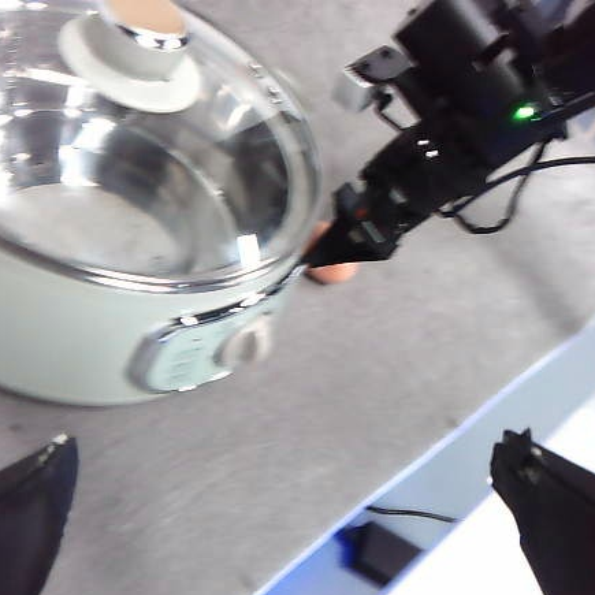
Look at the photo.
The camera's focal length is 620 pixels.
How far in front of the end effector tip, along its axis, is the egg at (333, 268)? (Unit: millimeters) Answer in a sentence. The approach depth from the fingertips to the egg at (333, 268) is about 387 millimeters.
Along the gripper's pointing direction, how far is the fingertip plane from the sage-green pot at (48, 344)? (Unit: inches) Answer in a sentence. Looking down the gripper's axis, the fingertips are behind the sage-green pot at (48, 344) by 6.8 inches.
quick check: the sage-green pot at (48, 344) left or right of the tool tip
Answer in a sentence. To bring the tool in line with the sage-green pot at (48, 344), nudge it left.
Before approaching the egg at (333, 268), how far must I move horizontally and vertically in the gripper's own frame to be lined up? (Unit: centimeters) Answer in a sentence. The sideways and vertical offset from the gripper's axis to the egg at (333, 268) is 3.6 centimeters right and 6.2 centimeters down.
